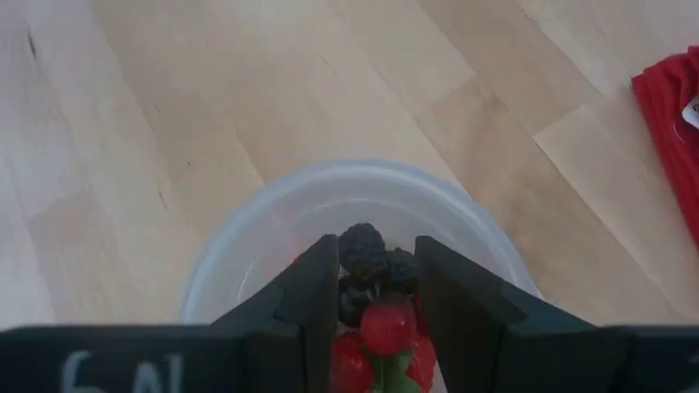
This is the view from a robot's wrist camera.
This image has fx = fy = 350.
Judging by the camera view, is the fruit seen at [357, 293] within 3 inches of the gripper's fingertips, straight-line? Answer yes or no.
Yes
Going straight, would the gripper come within 0.4 inches of the dark berry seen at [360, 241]? Answer yes or no.
No
Would the gripper fingertips be able to reach the red berry seen at [387, 328] by moving at most 4 inches in a straight line? Answer yes or no.
Yes
